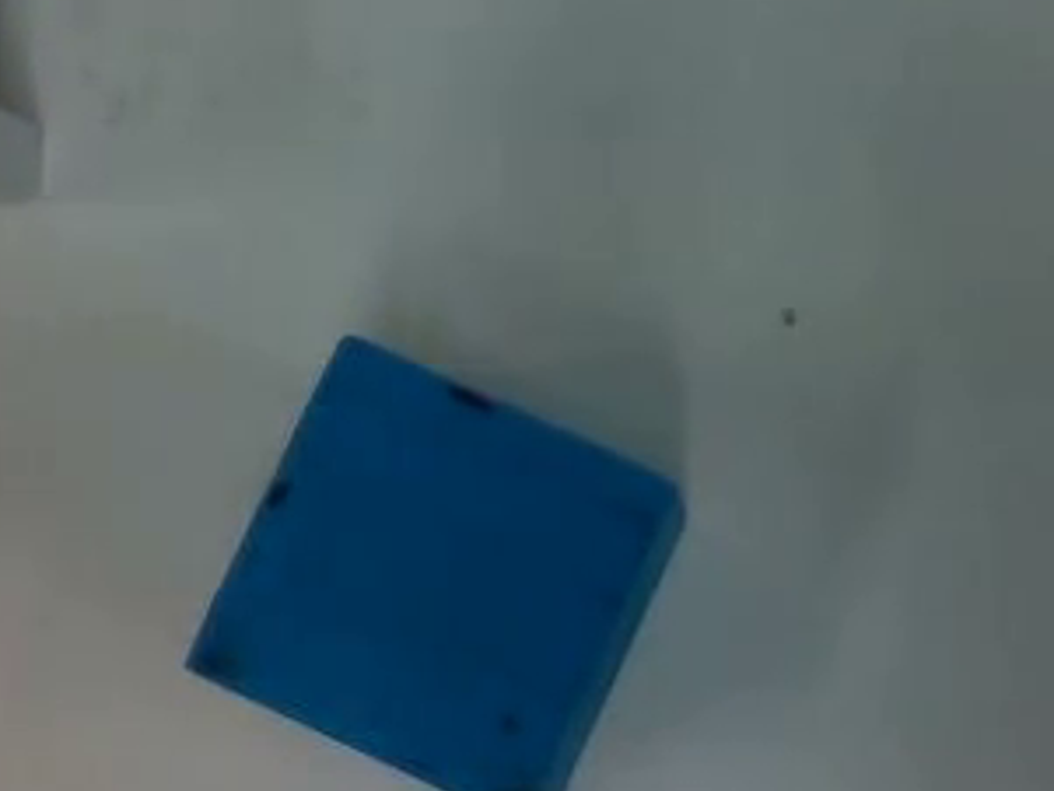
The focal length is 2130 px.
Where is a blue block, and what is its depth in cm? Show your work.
Pixel: (449, 561)
Edge pixels: (263, 497), (617, 664)
Span in the image = √((617 − 263)² + (664 − 497)²) = 391 px
True span ≈ 5.2 cm
Distance from the camera = focal length × true span / span in the image = 2130 × 5.2 / 391 = 28.3 cm
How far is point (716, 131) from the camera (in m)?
0.34
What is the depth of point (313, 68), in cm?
34.5
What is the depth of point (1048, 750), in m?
0.32
